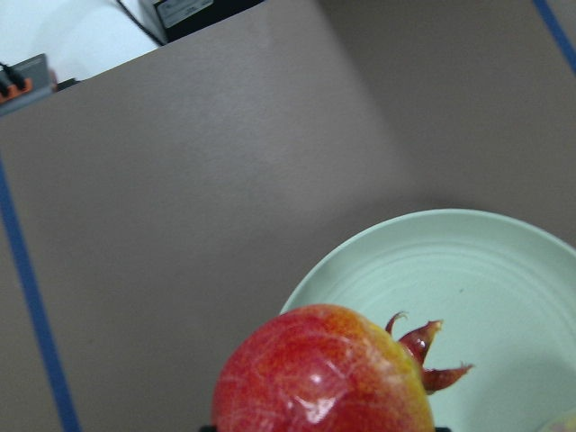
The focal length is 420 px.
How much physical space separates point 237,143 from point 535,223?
20.7 centimetres

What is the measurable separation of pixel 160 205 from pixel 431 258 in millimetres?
179

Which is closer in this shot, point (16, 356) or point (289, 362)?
point (289, 362)

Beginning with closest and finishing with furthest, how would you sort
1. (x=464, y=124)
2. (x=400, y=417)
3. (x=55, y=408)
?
(x=400, y=417), (x=55, y=408), (x=464, y=124)

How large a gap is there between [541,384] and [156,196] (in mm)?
268

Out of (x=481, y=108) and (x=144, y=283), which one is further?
(x=481, y=108)

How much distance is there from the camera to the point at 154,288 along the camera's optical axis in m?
0.266

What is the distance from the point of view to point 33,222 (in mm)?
274

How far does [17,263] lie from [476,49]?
0.349 meters

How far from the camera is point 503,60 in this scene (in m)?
0.300

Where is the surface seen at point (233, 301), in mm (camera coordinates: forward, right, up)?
(264, -35, -56)

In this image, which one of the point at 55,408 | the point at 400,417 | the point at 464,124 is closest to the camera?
the point at 400,417

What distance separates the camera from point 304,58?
30.0cm

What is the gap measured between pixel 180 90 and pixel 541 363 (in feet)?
0.967

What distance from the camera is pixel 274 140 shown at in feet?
0.940

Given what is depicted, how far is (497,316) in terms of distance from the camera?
258 millimetres

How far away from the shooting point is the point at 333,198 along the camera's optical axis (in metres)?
0.278

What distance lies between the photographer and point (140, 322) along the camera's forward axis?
0.857ft

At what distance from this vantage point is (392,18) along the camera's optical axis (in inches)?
12.10

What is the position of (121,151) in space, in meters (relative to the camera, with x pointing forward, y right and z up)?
(0.285, -0.115, 0.043)

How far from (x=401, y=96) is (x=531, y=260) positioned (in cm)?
13.7

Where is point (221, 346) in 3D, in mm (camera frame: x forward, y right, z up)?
(258, -41, -82)
